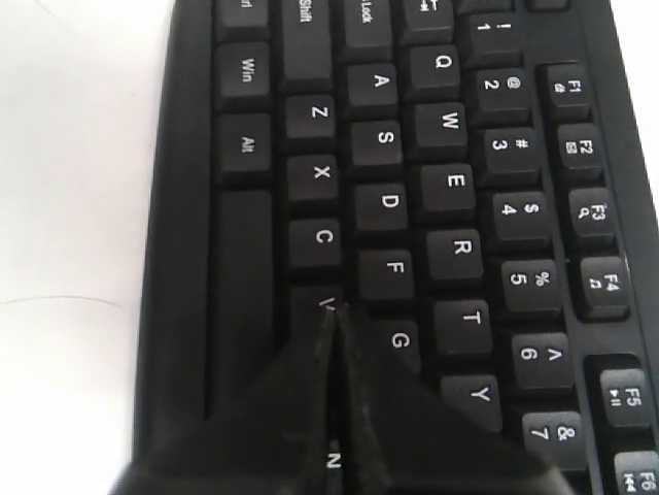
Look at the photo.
Which one is less deep in the scene, the spot at pixel x=357, y=83 or the spot at pixel x=578, y=391?
Answer:
the spot at pixel x=578, y=391
Say the depth of the spot at pixel x=581, y=183. (in centimeters)
Answer:
approx. 14.5 cm
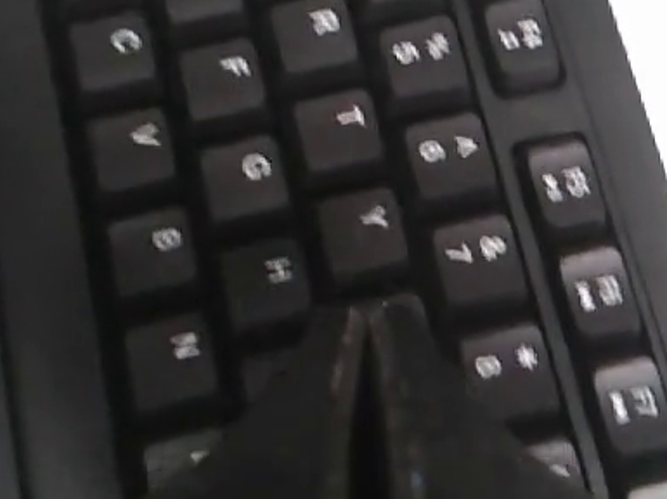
Say the depth of the spot at pixel x=217, y=435. (in centimeters)
Answer:
approx. 15.1 cm
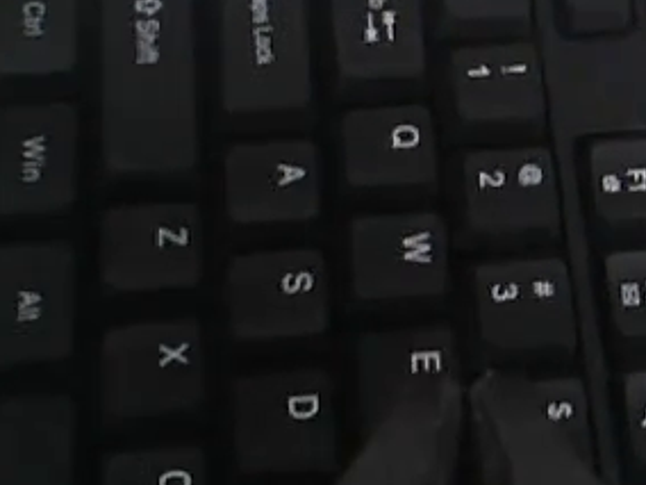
Say the depth of the spot at pixel x=278, y=265. (in centimeters)
Answer:
approx. 17.8 cm
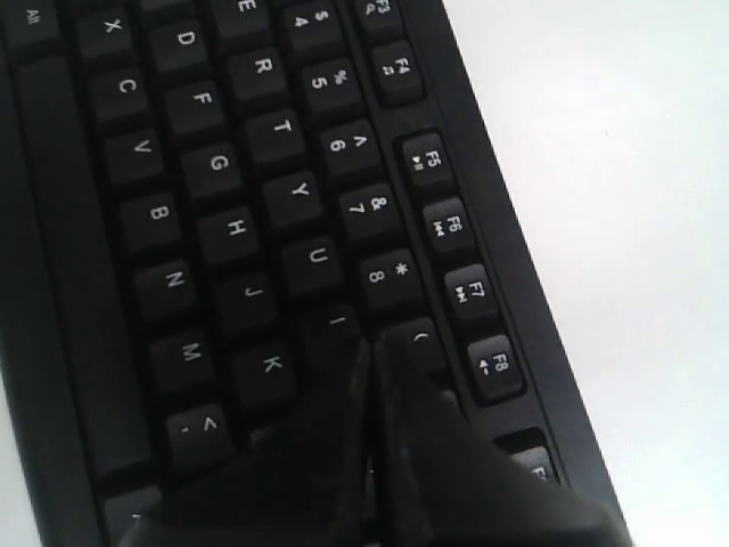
Say the depth of the spot at pixel x=656, y=331. (in centimeters)
Answer:
approx. 17.0 cm
